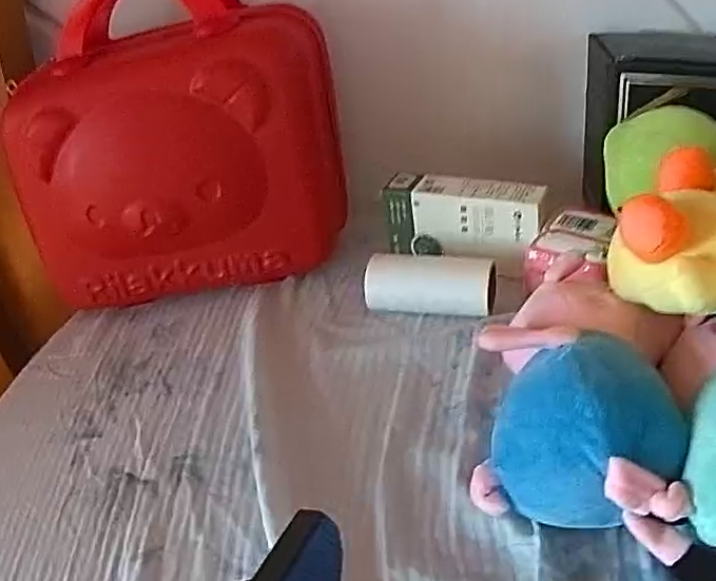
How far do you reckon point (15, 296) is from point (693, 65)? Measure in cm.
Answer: ~73 centimeters
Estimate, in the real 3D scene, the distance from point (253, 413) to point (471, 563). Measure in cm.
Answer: 19 centimeters or so.
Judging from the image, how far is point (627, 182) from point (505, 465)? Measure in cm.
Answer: Close to 21 centimeters.
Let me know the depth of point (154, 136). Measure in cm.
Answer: Its depth is about 48 centimeters.
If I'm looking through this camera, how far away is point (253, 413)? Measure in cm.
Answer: Looks like 45 centimeters.
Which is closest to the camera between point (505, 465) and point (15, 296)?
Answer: point (505, 465)
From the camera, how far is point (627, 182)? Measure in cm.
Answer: Estimated at 40 centimeters.
